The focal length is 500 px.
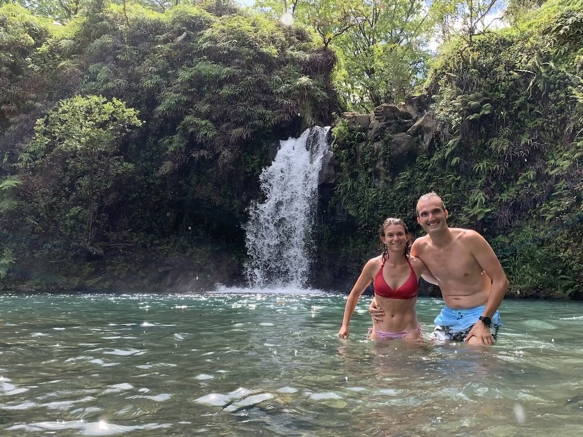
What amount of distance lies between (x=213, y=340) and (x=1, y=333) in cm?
272

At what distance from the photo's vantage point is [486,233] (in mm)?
14026

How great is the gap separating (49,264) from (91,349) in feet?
44.1

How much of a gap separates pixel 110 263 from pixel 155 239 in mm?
1801

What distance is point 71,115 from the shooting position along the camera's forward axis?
16.2 metres

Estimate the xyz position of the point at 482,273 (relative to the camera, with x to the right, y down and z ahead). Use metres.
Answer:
(1.95, 0.56, 5.06)

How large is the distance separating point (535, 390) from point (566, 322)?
184 inches

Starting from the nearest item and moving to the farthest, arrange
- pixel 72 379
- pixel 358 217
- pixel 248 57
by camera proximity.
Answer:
1. pixel 72 379
2. pixel 358 217
3. pixel 248 57

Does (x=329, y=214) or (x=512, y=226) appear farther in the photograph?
(x=329, y=214)

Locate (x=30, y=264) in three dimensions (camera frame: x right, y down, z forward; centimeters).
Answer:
(-870, 154, 1707)

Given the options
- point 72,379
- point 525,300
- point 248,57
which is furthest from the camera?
point 248,57

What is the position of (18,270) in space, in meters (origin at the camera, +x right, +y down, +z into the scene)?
(-8.91, 1.70, 16.77)

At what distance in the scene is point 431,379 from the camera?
3.72 meters

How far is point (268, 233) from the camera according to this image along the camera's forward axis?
682 inches

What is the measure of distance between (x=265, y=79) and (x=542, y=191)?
1089 centimetres

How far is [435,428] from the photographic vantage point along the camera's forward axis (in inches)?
107

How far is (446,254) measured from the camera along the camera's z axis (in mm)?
5097

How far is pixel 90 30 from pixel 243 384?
21777 mm

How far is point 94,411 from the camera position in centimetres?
317

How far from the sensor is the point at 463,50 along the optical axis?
15725 mm

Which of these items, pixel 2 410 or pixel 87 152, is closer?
pixel 2 410

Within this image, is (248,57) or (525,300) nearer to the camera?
(525,300)

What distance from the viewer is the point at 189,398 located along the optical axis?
135 inches
